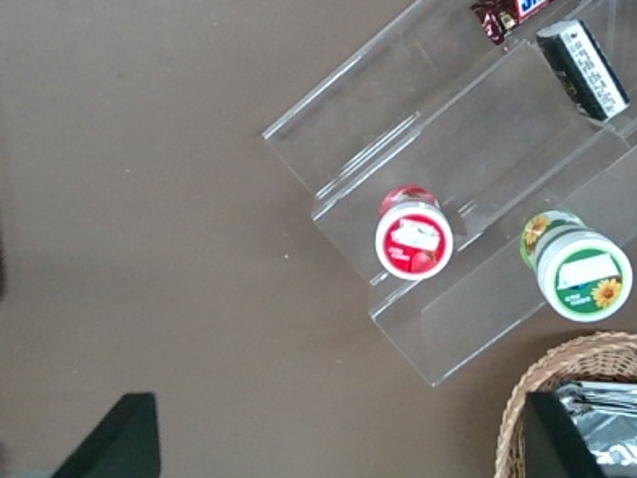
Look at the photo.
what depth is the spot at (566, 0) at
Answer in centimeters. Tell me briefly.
Seen from the camera, the spot at (566, 0) lies at a depth of 49.8cm.
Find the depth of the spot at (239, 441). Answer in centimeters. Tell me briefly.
The distance from the camera to the spot at (239, 441) is 67.8cm.
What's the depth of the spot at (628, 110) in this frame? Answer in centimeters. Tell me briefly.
Relative to the camera, the spot at (628, 110) sits at a depth of 46.9cm.
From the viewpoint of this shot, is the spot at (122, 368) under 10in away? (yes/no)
no
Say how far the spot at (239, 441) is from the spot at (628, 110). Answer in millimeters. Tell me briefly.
Straight-line distance, the spot at (239, 441) to the spot at (628, 110): 482mm.
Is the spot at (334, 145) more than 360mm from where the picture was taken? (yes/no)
yes
